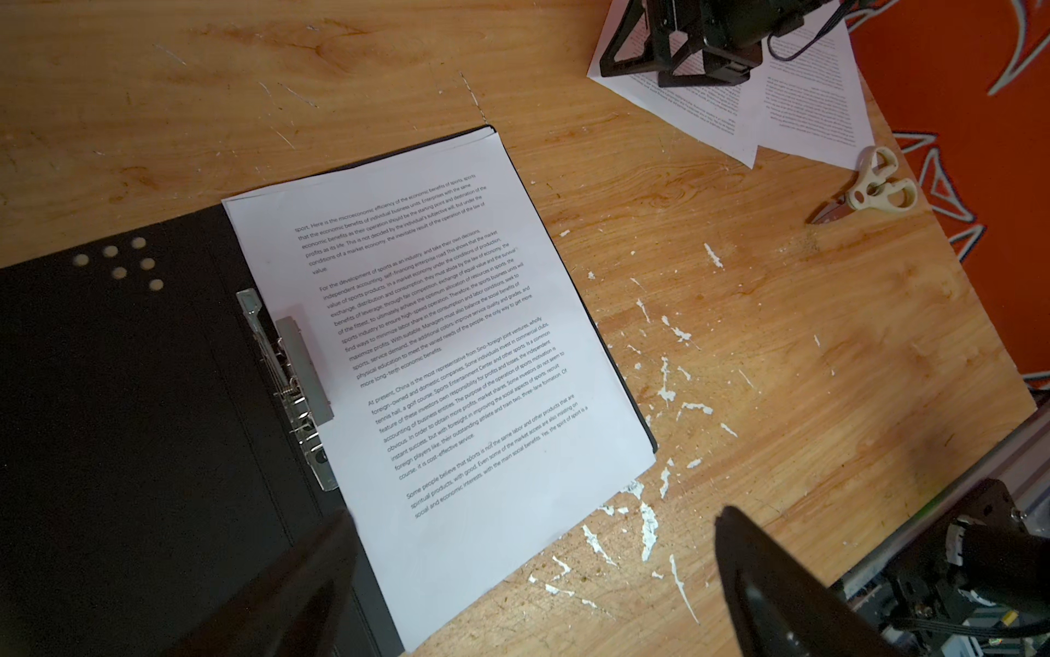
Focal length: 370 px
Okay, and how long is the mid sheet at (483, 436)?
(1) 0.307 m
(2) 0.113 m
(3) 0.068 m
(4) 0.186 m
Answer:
1
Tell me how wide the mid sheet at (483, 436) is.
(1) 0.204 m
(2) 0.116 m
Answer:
1
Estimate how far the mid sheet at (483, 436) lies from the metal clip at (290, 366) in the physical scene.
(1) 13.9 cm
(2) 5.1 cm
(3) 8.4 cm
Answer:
1
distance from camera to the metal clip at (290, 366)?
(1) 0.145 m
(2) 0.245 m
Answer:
2
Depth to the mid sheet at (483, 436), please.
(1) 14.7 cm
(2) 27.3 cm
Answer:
2
